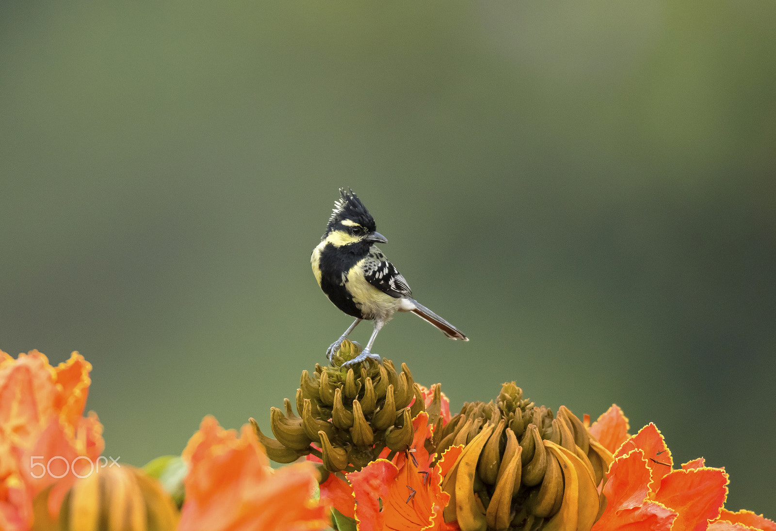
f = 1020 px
Calculate the distance from the bird seen at column 364, row 276 to the spot at pixel column 23, row 417. Use mm. Tell me briefly. Answer: It's about 337 mm.
Depth to the spot at pixel column 80, row 374, please. Use mm. Tell me briefly. Answer: That's 400 mm.
Is the bird seen at column 364, row 276 nearer than 1100 mm to the camera or not? Answer: Yes
What distance is the spot at pixel column 23, row 404 from the camera at in mm? Tell me briefly. Answer: Its depth is about 379 mm.
